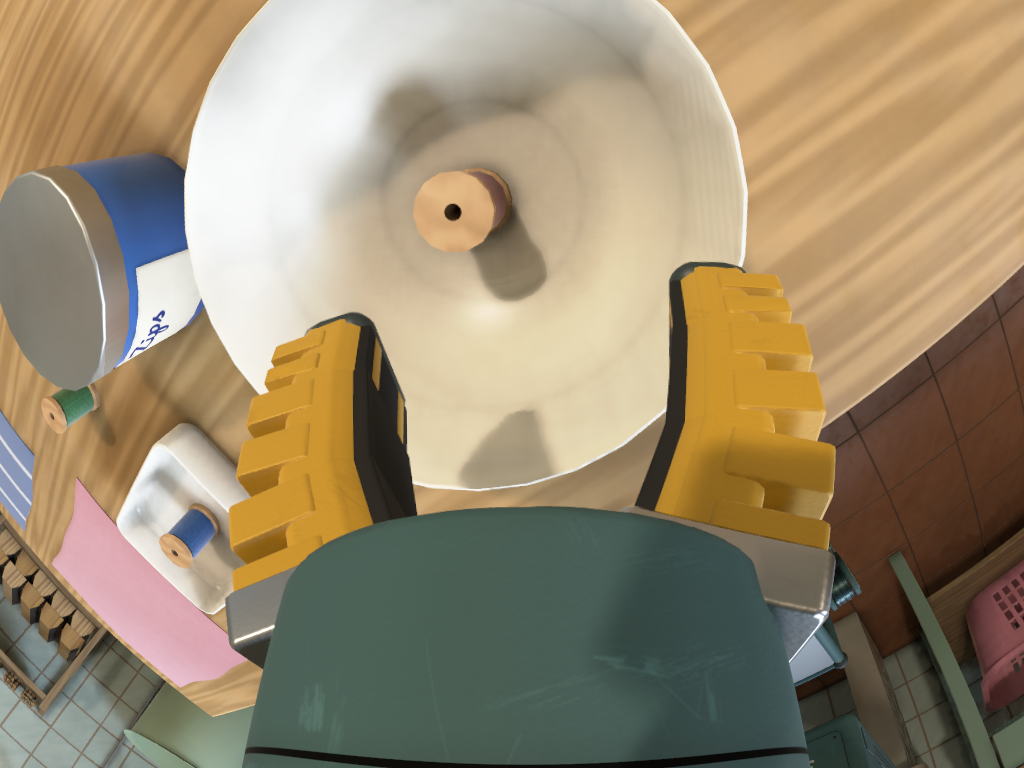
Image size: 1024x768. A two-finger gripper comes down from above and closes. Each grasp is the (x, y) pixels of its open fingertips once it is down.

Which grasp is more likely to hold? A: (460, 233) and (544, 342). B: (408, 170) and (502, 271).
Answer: B

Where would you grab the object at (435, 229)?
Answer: [[447, 149], [495, 260]]

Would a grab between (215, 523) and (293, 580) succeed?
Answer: No

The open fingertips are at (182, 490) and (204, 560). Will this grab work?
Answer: Yes

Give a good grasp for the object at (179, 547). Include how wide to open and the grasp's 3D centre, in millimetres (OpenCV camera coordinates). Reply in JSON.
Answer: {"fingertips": [[173, 505], [220, 551]], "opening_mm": 53, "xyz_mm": [-249, 114, 347]}

